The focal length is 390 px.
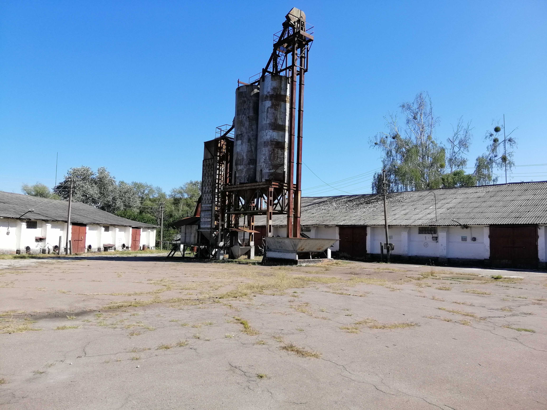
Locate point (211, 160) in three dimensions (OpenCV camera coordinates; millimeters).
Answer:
(-4812, -3476, 29984)

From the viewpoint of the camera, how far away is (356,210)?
1437 inches

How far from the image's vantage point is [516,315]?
873 cm

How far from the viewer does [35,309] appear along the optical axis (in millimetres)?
8547

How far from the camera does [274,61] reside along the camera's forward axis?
90.4 feet

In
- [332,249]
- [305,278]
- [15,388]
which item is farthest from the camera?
[332,249]

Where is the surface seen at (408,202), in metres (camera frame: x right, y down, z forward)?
(12.07, -0.24, 34.47)

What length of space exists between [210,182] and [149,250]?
64.5 ft

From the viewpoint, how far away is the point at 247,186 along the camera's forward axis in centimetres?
2628

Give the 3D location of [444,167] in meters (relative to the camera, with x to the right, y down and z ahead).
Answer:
(19.76, -4.31, 44.75)

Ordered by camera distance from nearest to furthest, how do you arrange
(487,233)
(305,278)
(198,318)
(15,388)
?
(15,388) < (198,318) < (305,278) < (487,233)

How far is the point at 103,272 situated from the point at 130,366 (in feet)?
46.2

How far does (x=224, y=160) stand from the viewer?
30.0 metres

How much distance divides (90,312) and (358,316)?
5785mm

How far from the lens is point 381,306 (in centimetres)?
970

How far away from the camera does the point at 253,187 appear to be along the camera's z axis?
25.9 m

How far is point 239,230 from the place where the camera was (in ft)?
92.1

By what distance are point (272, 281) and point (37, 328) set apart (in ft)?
30.0

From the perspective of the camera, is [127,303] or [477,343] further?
[127,303]

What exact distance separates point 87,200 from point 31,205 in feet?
87.4

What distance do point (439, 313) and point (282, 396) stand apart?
19.8ft

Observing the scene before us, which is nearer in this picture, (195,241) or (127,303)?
(127,303)
